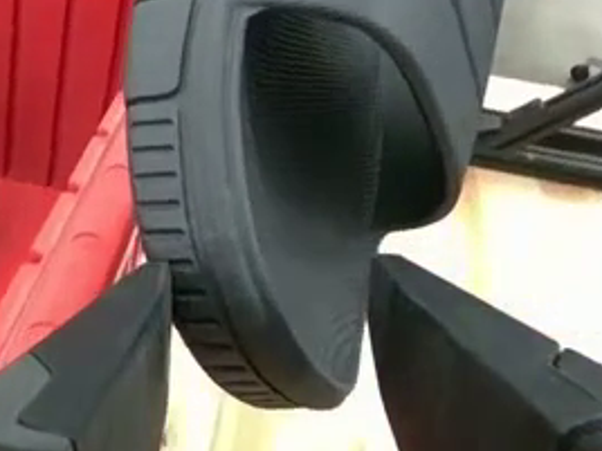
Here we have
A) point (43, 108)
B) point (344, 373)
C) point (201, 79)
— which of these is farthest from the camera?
point (43, 108)

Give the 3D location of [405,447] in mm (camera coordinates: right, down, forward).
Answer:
(13, 28, 96)

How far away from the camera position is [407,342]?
0.092m

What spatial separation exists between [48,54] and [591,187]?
1.512ft

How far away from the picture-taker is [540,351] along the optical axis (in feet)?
0.255

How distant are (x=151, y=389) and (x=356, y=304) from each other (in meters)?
0.066

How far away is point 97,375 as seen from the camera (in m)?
0.068

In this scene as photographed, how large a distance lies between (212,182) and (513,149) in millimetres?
569

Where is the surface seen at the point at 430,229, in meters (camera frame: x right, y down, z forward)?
(0.094, 0.002, 0.561)

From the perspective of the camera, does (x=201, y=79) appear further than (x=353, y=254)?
No

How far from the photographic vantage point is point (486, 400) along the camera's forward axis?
0.074 meters

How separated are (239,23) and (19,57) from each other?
1.238 ft

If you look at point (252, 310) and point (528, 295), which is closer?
point (252, 310)

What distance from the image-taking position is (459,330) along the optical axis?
82mm

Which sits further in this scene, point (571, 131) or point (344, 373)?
point (571, 131)

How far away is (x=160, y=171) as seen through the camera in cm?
10.6

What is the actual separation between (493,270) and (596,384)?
479mm

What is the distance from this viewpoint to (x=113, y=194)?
0.198m

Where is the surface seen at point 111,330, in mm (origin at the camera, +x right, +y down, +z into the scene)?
(-21, 11, 79)

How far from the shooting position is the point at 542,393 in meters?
0.069

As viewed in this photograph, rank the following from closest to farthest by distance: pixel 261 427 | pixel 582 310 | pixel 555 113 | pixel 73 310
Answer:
pixel 73 310 → pixel 261 427 → pixel 582 310 → pixel 555 113

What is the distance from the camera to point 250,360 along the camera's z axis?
11.4 centimetres

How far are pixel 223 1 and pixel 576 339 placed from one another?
44.7 centimetres
